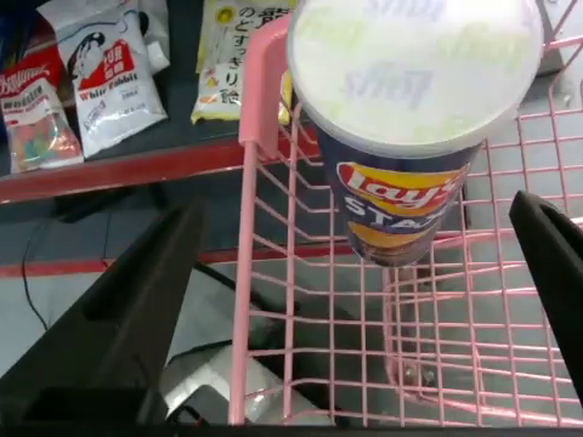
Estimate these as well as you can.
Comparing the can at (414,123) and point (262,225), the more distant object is point (262,225).
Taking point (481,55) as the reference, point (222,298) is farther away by thirty-six inches.
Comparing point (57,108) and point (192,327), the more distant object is point (192,327).
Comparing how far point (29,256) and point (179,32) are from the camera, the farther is point (29,256).
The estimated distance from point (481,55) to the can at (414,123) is one inch.
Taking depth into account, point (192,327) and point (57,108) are twenty-four inches apart.
